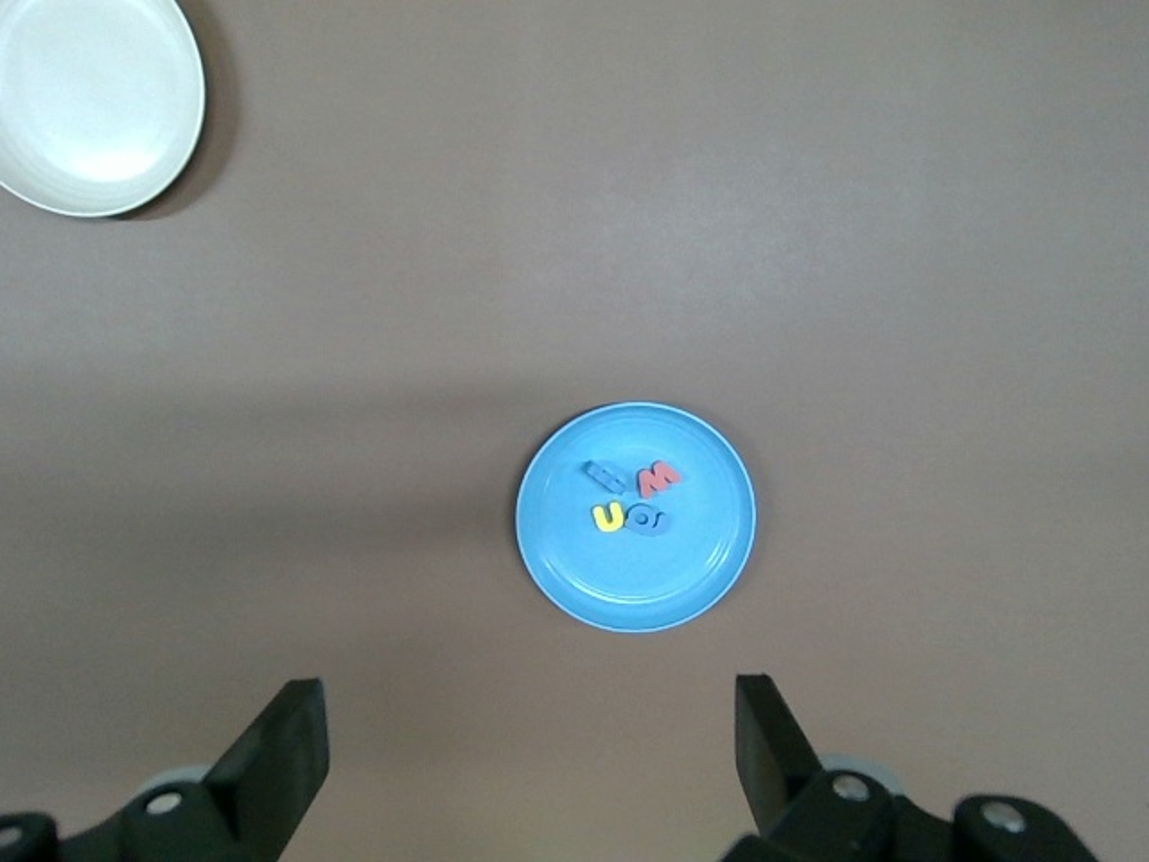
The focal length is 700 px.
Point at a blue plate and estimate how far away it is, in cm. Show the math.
Position in the image: (640, 564)
Opposite edges: (517, 517), (754, 517)
Span in pixels = 754 − 517 = 237 px
True span ≈ 19.7 cm
Depth = focal length × true span ÷ span in pixels = 700 × 19.7 ÷ 237 = 58.2 cm
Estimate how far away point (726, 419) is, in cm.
58.1
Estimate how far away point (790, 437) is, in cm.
58.4
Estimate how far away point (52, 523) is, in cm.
60.1
